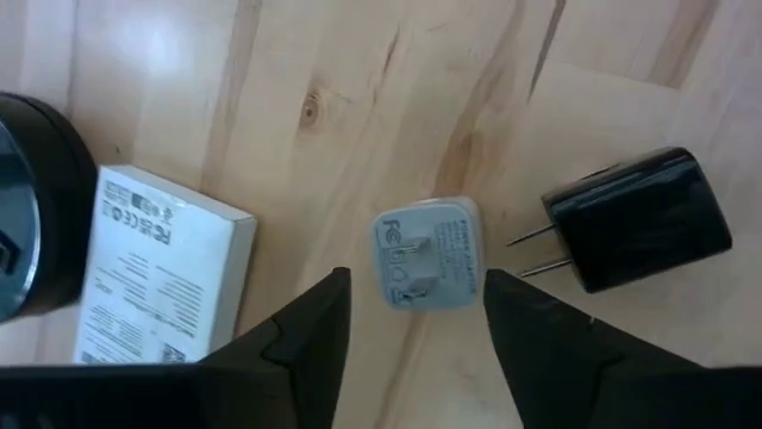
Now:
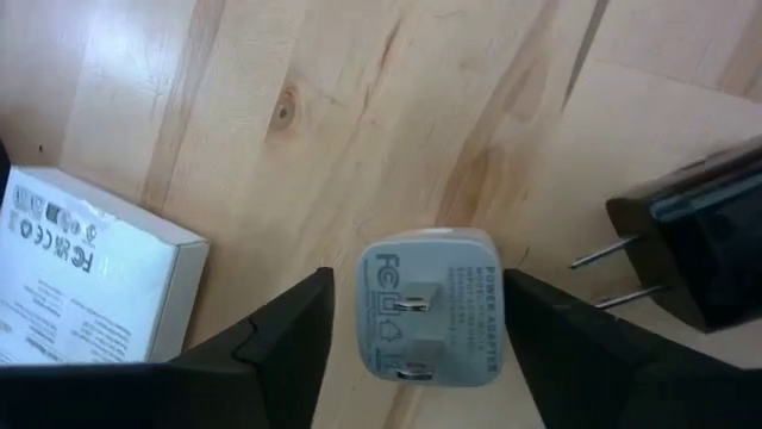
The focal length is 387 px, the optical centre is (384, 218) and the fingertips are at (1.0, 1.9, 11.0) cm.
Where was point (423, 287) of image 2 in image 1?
[417, 239]
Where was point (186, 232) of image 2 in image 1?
[239, 212]
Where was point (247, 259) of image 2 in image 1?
[287, 229]
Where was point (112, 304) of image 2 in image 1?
[187, 267]
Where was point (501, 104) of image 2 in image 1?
[480, 98]
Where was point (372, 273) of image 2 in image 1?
[381, 235]
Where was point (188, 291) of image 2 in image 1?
[243, 256]
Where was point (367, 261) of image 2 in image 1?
[377, 227]
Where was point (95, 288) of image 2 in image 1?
[174, 256]
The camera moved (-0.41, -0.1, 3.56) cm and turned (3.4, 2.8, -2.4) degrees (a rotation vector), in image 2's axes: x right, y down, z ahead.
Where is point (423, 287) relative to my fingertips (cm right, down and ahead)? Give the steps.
Same point in image 1: (417, 239)
Lens distortion: small
Without the rotation = (417, 239) rotated by (-3.4, -2.8, 2.4) degrees = (397, 263)
Disparity in x = 397 - 423 = -26 px
Pixels from centre = 397 - 384 = 13 px
Depth = (focal length · move right - pixels from centre · move ahead) / disparity = (387 · (-0.41) - 13 · 3.56) / (-26) = (-158.67 - 46.28) / (-26) = -204.95 / (-26) = 7.9 cm
Right of the camera = (x - centre x) · depth / focal length = (423 - 384) · 7.9 / 387 = 0.8 cm
Down from the camera = (y - centre y) · depth / focal length = (287 - 218) · 7.9 / 387 = 1.4 cm
Offset = (right, down, depth) - fingertips = (0.8, 1.4, 7.9) - (1.0, 1.9, 11.0) = (-0.2, -0.5, -3.1) cm
Would closing now pinch that exact spot? maybe
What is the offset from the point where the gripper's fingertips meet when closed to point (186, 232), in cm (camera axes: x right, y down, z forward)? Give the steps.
Same point in image 1: (239, 212)
Lens distortion: small
Without the rotation = (239, 212) rotated by (-3.4, -2.8, 2.4) degrees = (217, 228)
Disparity in x = 217 - 186 = 31 px
Pixels from centre = 217 - 384 = -167 px
Depth = (focal length · move right - pixels from centre · move ahead) / disparity = (387 · (-0.41) - (-167) · 3.56) / 31 = (-158.67 - (-594.52)) / 31 = 435.85 / 31 = 14.1 cm
Right of the camera = (x - centre x) · depth / focal length = (186 - 384) · 14.1 / 387 = -7.2 cm
Down from the camera = (y - centre y) · depth / focal length = (232 - 218) · 14.1 / 387 = 0.5 cm
Offset = (right, down, depth) - fingertips = (-7.2, 0.5, 14.1) - (1.0, 1.9, 11.0) = (-8.2, -1.4, 3.1) cm
Would closing now pinch that exact spot? no
